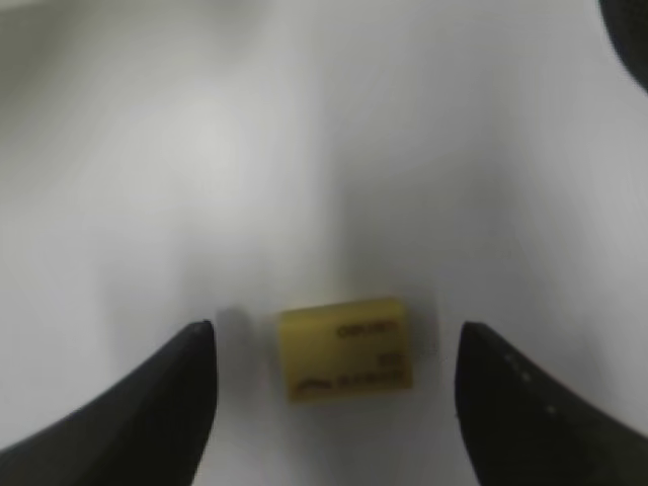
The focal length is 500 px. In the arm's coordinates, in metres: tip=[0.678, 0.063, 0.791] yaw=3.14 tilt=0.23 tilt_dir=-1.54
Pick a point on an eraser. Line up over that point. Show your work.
Eraser: at (346, 347)
Where the gripper would land: (332, 351)
Error right in the image ≈ 0.003 m
Error up in the image ≈ 0.001 m
Image right, in the arm's axes = (cos(yaw), sin(yaw)) = (cos(3.14), sin(3.14)) = (-1.000, 0.002)
Image up, in the arm's axes = (-sin(yaw), cos(yaw)) = (-0.002, -1.000)
Move = error right * image right + error up * image up = 0.003 * (-1.000, 0.002) + 0.001 * (-0.002, -1.000) = (-0.003, -0.001) m
Goal = tip + move = (0.678, 0.063) + (-0.003, -0.001) = (0.675, 0.062) m
Length of the move = sqrt((-0.003)^2 + (-0.001)^2) = 0.003 m
Lined up already (within 0.02 m)? 0.003 < 0.02, so yes
